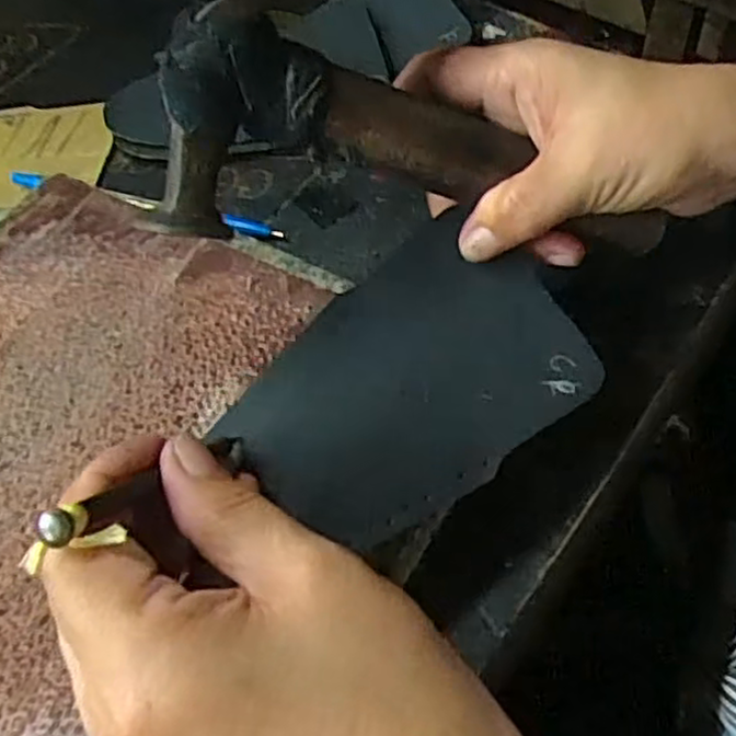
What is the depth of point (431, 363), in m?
0.262
